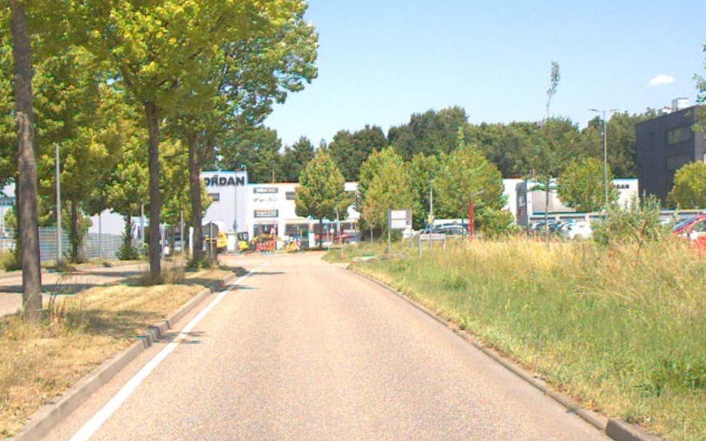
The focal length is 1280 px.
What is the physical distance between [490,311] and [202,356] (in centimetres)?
476

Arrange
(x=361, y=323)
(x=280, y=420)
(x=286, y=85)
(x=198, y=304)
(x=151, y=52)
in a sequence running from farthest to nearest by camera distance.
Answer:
(x=286, y=85), (x=151, y=52), (x=198, y=304), (x=361, y=323), (x=280, y=420)

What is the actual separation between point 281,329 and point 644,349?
23.5 feet

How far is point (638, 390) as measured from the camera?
10.0 meters

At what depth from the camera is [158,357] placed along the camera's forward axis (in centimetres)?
1442

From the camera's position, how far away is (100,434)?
9120 mm

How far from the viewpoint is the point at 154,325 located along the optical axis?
1731cm

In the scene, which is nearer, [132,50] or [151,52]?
[132,50]

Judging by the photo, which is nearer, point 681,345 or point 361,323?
point 681,345

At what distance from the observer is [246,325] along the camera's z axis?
1876 cm

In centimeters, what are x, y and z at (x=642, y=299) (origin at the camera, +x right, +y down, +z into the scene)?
(328, 85, 1455)

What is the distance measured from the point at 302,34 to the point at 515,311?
86.5 feet

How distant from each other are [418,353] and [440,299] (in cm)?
799

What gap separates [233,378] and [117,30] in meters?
17.7

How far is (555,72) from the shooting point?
104 ft

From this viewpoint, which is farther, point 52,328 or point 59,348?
point 52,328

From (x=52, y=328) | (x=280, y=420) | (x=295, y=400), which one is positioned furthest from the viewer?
(x=52, y=328)

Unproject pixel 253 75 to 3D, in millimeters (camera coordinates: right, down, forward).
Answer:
(-3072, -4275, 39530)

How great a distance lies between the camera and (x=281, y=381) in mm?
12133

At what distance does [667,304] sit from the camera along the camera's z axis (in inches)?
579

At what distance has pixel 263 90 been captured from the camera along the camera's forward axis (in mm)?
39888

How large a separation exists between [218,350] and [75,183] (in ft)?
131

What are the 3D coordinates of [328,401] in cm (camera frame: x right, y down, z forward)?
(-21, 144, 1070)
